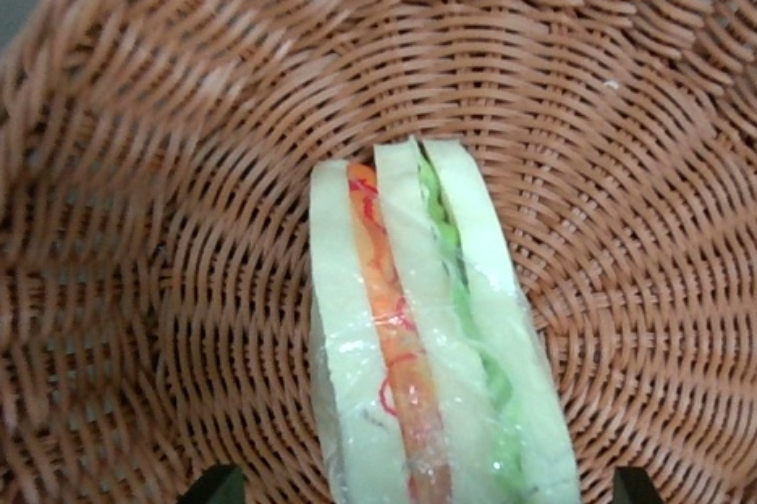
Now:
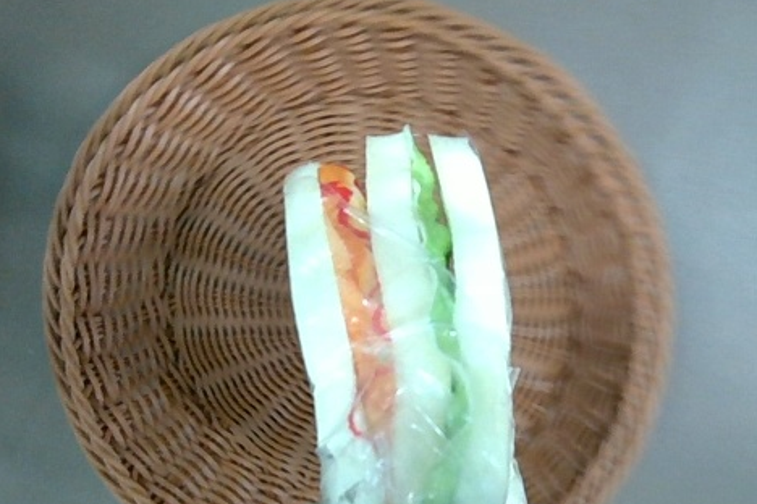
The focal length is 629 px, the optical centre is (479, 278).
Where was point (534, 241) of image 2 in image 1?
[756, 282]
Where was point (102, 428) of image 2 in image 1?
[3, 477]
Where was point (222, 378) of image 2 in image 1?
[224, 411]
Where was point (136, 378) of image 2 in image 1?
[82, 392]
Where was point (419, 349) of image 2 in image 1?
moved
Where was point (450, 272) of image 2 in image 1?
moved
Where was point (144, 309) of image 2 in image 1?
[118, 278]
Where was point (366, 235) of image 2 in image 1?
moved
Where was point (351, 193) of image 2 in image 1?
moved
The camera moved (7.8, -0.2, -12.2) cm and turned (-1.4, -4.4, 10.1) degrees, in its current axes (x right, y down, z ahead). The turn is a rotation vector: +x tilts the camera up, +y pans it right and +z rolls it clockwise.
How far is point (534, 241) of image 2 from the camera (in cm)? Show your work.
In image 1: (756, 282)
Lens distortion: small
Corrected for the turn = (756, 282) rotated by (1.4, 4.4, -10.1) degrees = (811, 212)
Parallax in x = 811 − 534 = 277 px
Pixels from centre = 811 − 479 = 332 px
Depth = (focal length × move right − pixels from centre × move ahead) ÷ parallax = (629 × 7.8 − 332 × (-12.2)) ÷ 277 = (4906.2 − (-4050.4)) ÷ 277 = 8956.6 ÷ 277 = 32.3 cm
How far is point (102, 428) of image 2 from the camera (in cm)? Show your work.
In image 1: (3, 477)
Lens distortion: small
Corrected for the turn = (3, 477) rotated by (1.4, 4.4, -10.1) degrees = (116, 522)
Parallax in y = 522 − 428 = 94 px
Pixels from centre = 522 − 278 = 244 px
Depth = (focal length × move down − pixels from centre × move ahead) ÷ parallax = (629 × (-0.2) − 244 × (-12.2)) ÷ 94 = (-125.8 − (-2976.8)) ÷ 94 = 2851 ÷ 94 = 30.3 cm
